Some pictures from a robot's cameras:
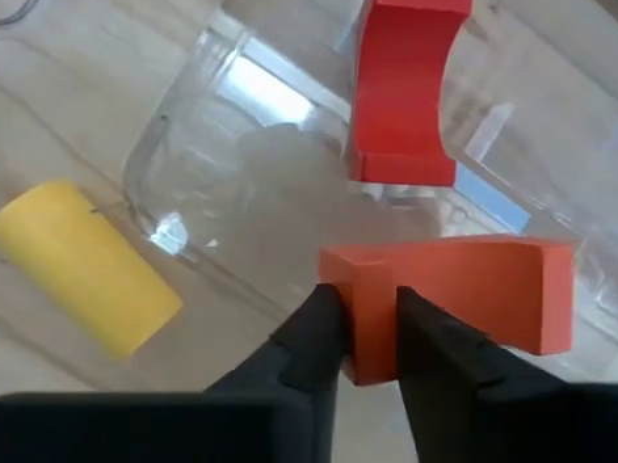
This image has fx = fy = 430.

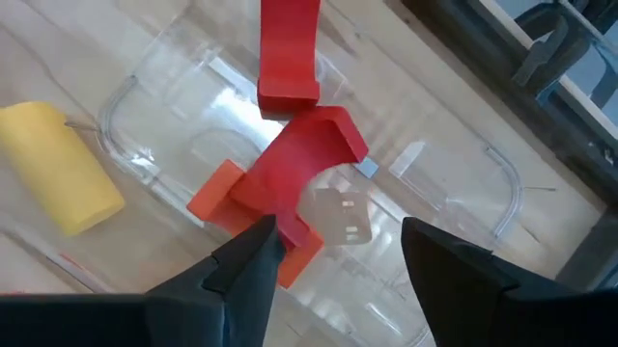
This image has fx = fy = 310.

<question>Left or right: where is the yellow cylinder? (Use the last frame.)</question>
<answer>left</answer>
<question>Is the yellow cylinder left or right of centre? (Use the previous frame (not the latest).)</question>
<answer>left</answer>
